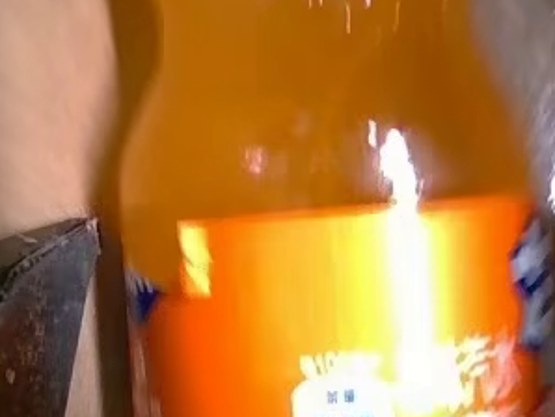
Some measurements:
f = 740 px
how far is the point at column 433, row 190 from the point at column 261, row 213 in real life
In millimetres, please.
about 22mm
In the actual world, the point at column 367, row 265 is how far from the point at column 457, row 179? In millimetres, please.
about 18mm
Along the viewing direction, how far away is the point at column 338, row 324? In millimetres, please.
about 88mm
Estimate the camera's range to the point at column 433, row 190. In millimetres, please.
about 94mm
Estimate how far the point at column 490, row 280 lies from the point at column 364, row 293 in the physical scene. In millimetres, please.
about 17mm
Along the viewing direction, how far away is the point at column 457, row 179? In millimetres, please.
about 96mm
